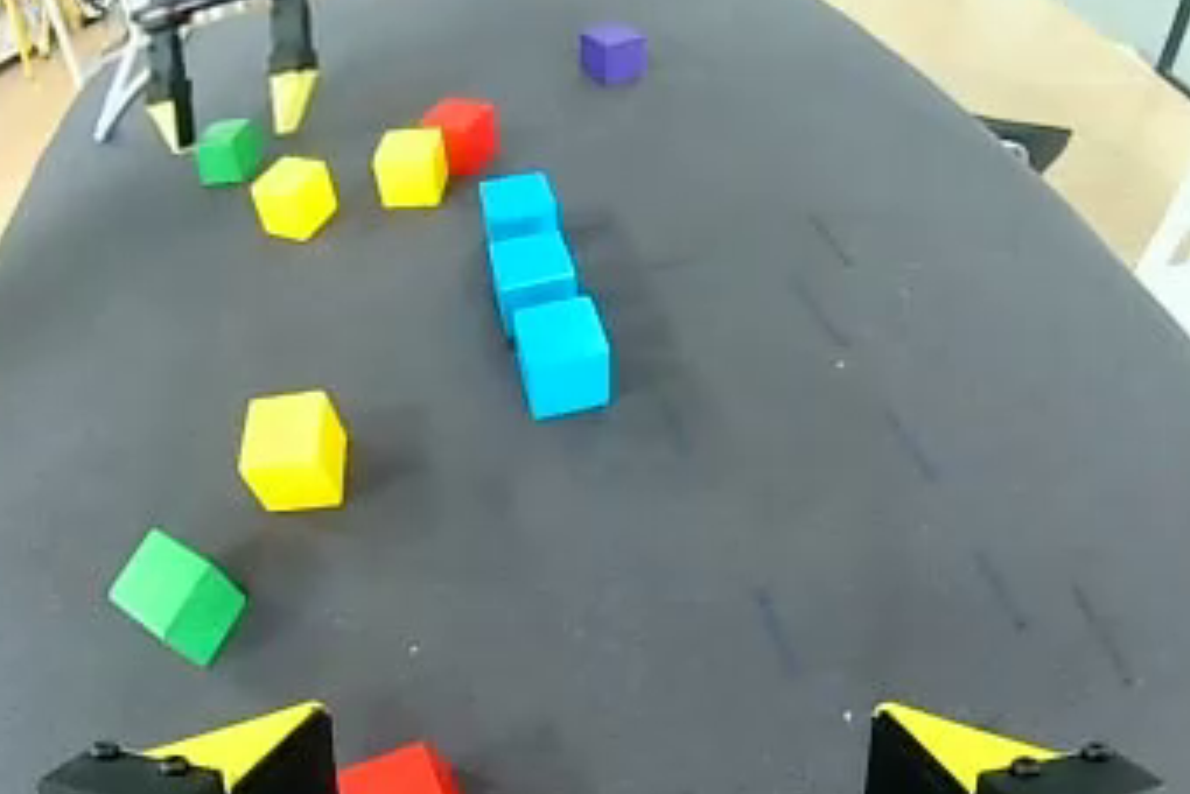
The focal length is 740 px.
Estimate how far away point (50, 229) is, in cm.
36.6
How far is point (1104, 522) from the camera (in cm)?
25.2
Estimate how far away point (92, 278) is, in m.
0.33
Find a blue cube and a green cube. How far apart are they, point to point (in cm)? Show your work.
Blue cube: pixel (561, 334), depth ≈ 26.1 cm
Green cube: pixel (166, 589), depth ≈ 19.8 cm
Gap across the image ≈ 14.9 cm
Depth gap = 26.1 − 19.8 = 6.3 cm
Distance = √(gap across the image² + depth gap²) = √(14.9² + 6.3²) = 16.2 cm
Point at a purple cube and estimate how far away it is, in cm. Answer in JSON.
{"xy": [610, 47], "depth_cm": 41.1}
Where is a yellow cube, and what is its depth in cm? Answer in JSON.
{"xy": [292, 438], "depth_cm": 23.3}
